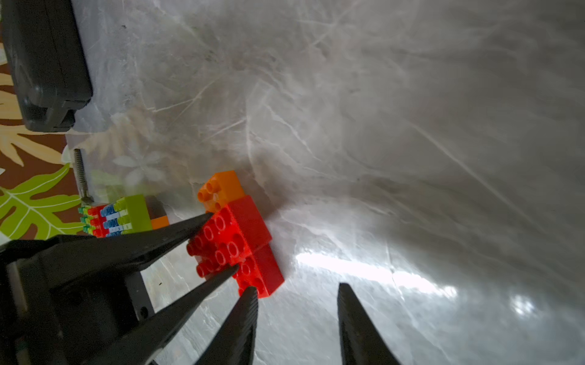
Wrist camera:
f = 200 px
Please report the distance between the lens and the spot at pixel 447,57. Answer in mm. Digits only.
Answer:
89
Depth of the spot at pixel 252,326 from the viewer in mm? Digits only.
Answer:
90
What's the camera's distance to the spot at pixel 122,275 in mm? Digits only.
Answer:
143
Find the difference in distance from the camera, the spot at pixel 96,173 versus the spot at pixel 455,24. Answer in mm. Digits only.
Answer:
329
